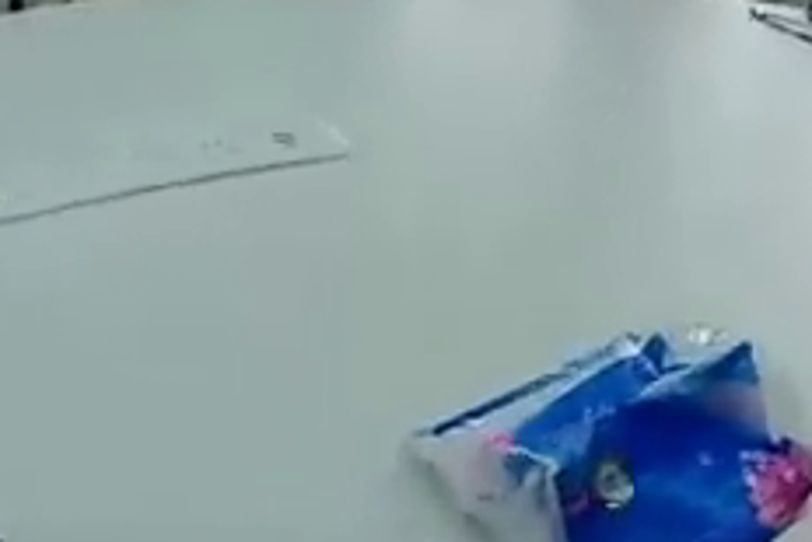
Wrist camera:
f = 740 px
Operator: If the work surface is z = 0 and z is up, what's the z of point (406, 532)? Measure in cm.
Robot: about 0.0 cm
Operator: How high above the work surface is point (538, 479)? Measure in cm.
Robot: about 3.6 cm
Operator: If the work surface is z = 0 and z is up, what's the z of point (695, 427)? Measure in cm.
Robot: about 1.6 cm
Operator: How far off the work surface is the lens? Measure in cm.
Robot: about 20.1 cm
